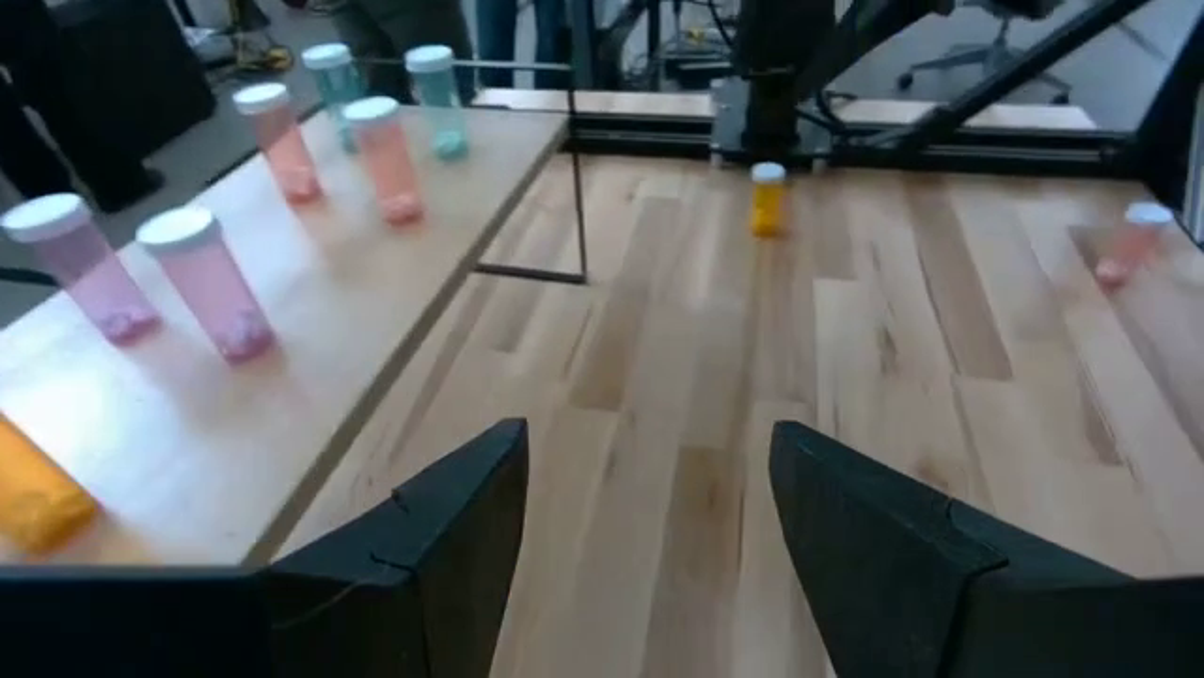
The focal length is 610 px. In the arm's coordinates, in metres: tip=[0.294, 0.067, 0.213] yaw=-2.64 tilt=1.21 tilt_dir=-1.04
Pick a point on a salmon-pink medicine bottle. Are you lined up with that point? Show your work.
Salmon-pink medicine bottle: at (260, 100)
Spot straight below the gripper: below the image
Offset right in the image ≈ -0.197 m
Offset up in the image ≈ 0.259 m
Image right, in the arm's axes = (cos(yaw), sin(yaw)) = (cos(-2.64), sin(-2.64)) = (-0.877, -0.481)
Image up, in the arm's axes = (-sin(yaw), cos(yaw)) = (0.481, -0.877)
Move = offset right × image right + offset up × image up = -0.197 × (-0.877, -0.481) + 0.259 × (0.481, -0.877) = (0.297, -0.132) m
Goal = tip + move = (0.294, 0.067) + (0.297, -0.132) = (0.591, -0.065) m
Length of the move = √(0.297² + (-0.132)²) = 0.325 m
Lined up (within 0.02 m)? 0.325 ≥ 0.02, so no
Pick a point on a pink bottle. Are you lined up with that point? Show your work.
Pink bottle: at (47, 223)
Spot straight below the gripper: below the image
Offset right in the image ≈ -0.231 m
Offset up in the image ≈ 0.139 m
Image right, in the arm's axes = (cos(yaw), sin(yaw)) = (cos(-2.64), sin(-2.64)) = (-0.877, -0.481)
Image up, in the arm's axes = (-sin(yaw), cos(yaw)) = (0.481, -0.877)
Move = offset right × image right + offset up × image up = -0.231 × (-0.877, -0.481) + 0.139 × (0.481, -0.877) = (0.269, -0.011) m
Goal = tip + move = (0.294, 0.067) + (0.269, -0.011) = (0.563, 0.056) m
Length of the move = √(0.269² + (-0.011)²) = 0.269 m
Lined up (within 0.02 m)? 0.269 ≥ 0.02, so no
